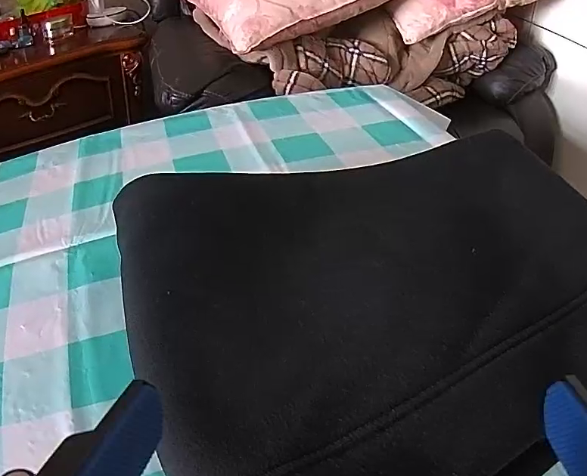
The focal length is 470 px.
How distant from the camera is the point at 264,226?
30.1cm

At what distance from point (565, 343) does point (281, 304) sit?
15.6 cm

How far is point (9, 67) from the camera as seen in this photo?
0.932 meters

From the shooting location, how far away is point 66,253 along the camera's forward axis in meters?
0.387

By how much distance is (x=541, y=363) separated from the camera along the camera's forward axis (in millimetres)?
198

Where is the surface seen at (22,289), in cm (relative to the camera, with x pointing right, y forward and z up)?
(-23.5, 35.1, -4.1)

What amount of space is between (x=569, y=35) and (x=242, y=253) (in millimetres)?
1055

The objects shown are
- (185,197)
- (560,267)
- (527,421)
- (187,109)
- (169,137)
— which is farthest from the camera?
(187,109)

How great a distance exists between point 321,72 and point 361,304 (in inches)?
24.97

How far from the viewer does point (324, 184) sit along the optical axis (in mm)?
330

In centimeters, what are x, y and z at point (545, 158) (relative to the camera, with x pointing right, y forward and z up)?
(60.0, 100.0, 19.9)

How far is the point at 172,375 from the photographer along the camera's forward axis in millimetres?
232

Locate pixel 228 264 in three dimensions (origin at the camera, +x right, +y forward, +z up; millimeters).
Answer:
(-39, 280, -16)

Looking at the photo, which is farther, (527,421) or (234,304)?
(234,304)

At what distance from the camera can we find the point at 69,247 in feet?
1.286

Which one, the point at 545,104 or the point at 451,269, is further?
the point at 545,104

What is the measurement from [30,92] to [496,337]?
1135mm

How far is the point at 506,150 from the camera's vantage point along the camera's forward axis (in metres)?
0.338

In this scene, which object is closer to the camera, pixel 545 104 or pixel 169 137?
pixel 169 137

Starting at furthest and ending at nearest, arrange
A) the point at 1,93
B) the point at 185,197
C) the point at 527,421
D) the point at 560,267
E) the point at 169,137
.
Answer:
the point at 1,93
the point at 169,137
the point at 185,197
the point at 560,267
the point at 527,421

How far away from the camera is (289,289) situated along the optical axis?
266 millimetres

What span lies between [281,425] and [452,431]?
77 millimetres

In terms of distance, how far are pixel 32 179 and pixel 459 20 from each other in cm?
80.6
